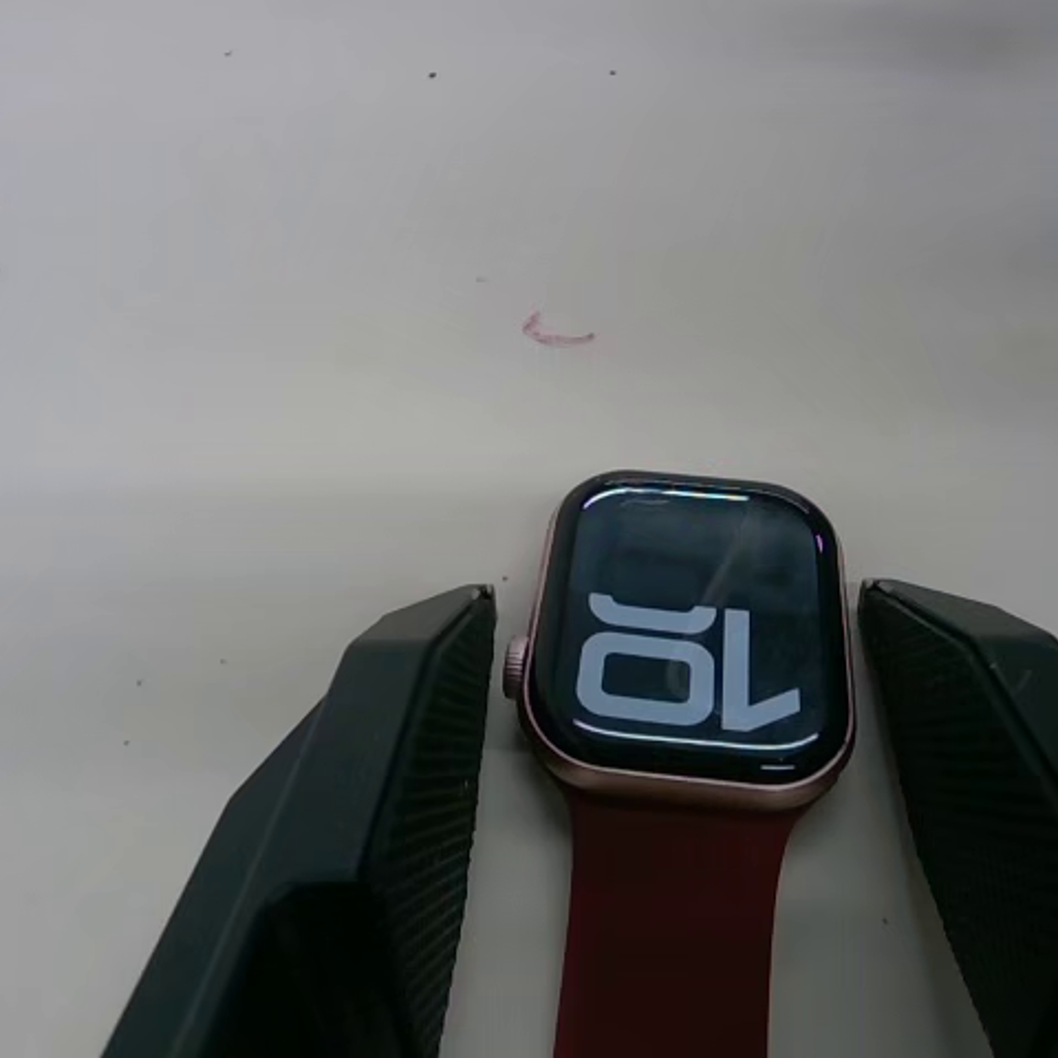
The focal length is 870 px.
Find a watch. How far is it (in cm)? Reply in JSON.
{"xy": [677, 677], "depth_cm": 9.0}
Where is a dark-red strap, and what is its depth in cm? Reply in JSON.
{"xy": [673, 887], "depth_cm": 8.3}
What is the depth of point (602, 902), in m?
0.083
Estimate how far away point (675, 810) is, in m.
0.087
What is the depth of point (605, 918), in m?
0.083
